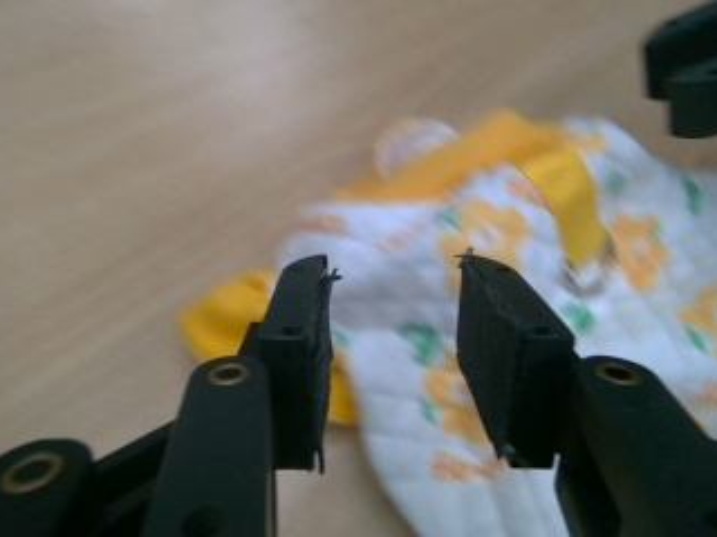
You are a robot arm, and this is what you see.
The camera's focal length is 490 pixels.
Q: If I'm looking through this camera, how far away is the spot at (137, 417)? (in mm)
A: 157 millimetres
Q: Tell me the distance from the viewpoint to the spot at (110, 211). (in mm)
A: 199 millimetres
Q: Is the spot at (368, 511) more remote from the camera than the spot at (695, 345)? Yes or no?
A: no
